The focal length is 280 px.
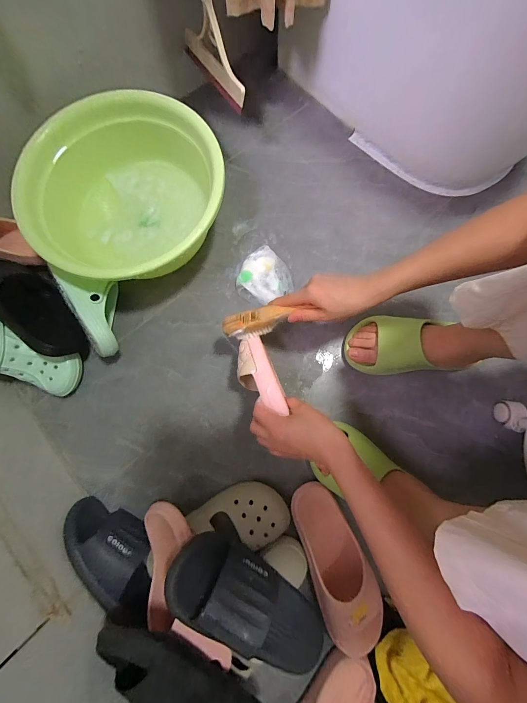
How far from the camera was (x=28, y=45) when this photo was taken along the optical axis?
455 millimetres

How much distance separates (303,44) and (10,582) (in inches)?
40.92

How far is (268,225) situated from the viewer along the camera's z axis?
0.623 meters

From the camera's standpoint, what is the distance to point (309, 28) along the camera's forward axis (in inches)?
21.24

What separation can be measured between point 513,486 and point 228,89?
0.907 m

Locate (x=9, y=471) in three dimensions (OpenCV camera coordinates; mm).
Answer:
(-390, 183, 445)

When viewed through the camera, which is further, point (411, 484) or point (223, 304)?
point (223, 304)

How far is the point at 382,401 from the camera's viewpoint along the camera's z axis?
21.90 inches

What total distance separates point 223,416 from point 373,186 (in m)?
0.600

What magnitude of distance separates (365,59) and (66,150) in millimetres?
600

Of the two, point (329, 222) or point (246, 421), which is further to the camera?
point (329, 222)

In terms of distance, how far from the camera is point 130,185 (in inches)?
24.58

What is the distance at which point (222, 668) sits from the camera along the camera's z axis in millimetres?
406

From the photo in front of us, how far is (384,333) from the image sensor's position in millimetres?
521

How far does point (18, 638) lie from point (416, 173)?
98.4 centimetres

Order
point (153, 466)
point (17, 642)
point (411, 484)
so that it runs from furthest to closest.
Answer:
point (153, 466), point (411, 484), point (17, 642)

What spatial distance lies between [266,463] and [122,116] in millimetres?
717

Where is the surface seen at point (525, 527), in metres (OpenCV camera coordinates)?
(0.202, 0.135, 0.219)

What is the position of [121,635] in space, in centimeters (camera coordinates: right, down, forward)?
(-16.6, 33.3, 34.2)

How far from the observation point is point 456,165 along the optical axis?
0.590 metres

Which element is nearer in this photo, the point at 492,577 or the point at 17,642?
the point at 492,577

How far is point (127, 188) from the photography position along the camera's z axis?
624mm

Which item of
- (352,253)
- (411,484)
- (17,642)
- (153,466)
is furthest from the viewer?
(352,253)
